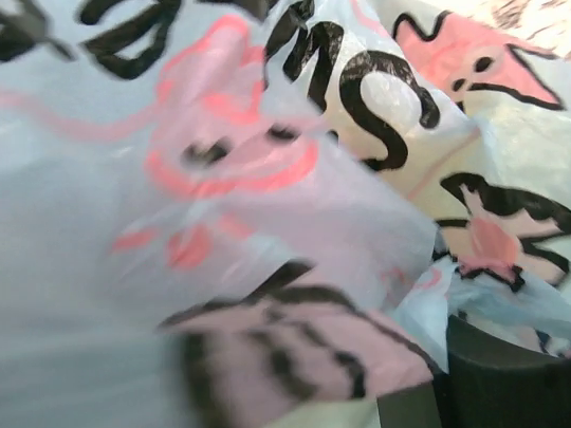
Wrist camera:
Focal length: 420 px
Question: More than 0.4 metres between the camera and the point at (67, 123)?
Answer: No.

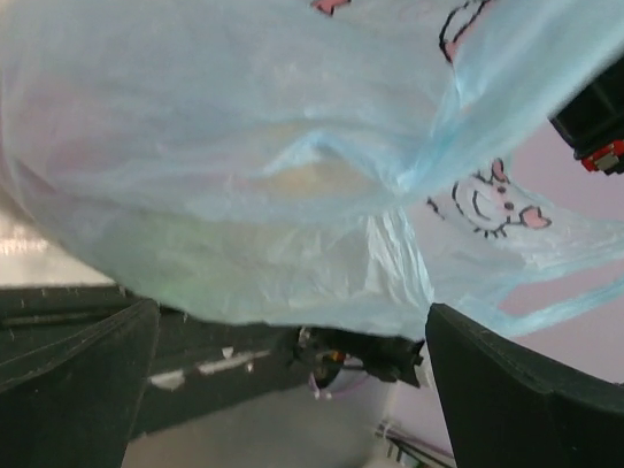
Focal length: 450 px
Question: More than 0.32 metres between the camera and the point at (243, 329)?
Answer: Yes.

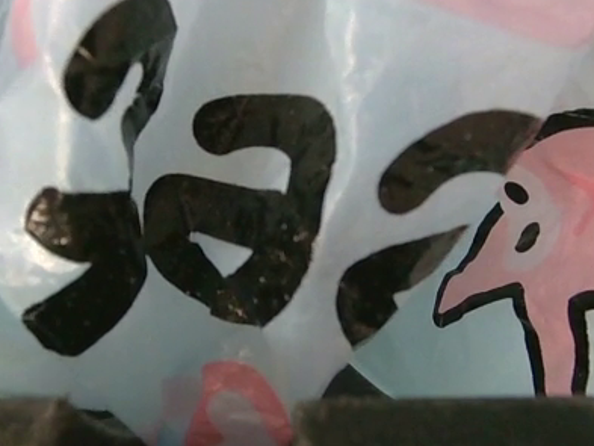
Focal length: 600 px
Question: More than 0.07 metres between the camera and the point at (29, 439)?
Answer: No.

